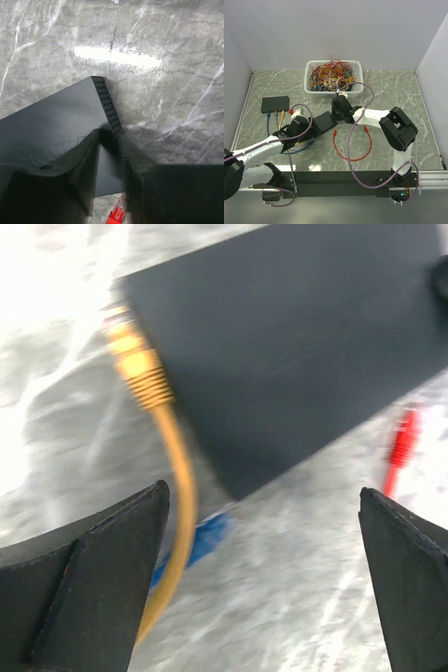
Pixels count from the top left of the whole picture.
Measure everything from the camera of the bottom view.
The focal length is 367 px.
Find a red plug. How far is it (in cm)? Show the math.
Location: (402, 437)
Opposite edges: (389, 447), (410, 456)
Apparent size = sqrt((410 - 389)^2 + (456 - 447)^2) = 23 px
Real size ≈ 1.5 cm
Depth = focal length * real size / apparent size = 367 * 1.5 / 23 = 23.9 cm
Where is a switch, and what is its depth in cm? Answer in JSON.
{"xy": [298, 336], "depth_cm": 15.6}
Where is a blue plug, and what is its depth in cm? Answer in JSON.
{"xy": [204, 537], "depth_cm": 17.9}
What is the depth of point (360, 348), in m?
0.174
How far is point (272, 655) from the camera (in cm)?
22.7
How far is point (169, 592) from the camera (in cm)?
15.9
